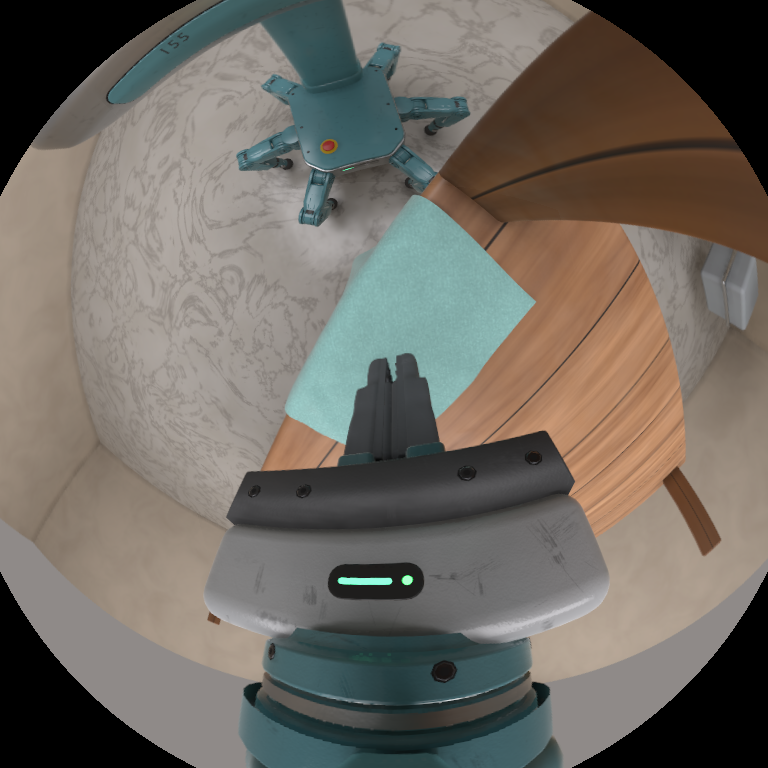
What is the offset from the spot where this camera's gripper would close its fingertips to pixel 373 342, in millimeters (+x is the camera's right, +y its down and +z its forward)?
(-16, -28, 46)

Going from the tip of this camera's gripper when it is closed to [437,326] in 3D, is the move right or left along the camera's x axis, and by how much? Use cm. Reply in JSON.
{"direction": "right", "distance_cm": 3.4}

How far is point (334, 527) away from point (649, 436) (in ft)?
1.664

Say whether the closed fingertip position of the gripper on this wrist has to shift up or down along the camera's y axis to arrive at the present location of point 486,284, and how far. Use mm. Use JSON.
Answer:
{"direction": "up", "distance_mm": 70}

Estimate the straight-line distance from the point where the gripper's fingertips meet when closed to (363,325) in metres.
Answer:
0.060

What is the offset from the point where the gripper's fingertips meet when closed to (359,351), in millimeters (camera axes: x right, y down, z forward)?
(-27, -22, 51)

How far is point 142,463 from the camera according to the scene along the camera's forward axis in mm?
1777

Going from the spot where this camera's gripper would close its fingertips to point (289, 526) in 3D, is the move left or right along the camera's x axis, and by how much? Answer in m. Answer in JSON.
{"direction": "left", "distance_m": 0.032}

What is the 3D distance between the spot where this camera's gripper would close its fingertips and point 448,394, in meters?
0.088

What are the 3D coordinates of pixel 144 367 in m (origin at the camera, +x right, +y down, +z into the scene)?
(-1.546, -0.107, 1.150)

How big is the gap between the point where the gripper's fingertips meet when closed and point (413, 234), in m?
0.098

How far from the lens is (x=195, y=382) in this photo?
3.923 feet

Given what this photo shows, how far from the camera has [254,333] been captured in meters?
1.043

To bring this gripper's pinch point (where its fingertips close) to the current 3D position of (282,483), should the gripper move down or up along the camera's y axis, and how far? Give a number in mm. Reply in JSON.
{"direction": "down", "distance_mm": 34}

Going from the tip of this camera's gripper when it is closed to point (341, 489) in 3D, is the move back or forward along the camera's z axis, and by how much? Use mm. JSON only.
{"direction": "back", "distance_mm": 91}

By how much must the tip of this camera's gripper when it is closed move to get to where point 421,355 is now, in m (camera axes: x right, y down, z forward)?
(0.023, -0.018, 0.051)

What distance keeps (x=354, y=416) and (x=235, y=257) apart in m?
1.106

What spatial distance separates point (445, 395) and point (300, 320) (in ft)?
3.035

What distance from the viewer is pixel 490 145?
64 millimetres

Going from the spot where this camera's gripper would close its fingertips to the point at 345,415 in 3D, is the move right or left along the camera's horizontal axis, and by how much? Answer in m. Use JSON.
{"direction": "left", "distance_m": 0.044}
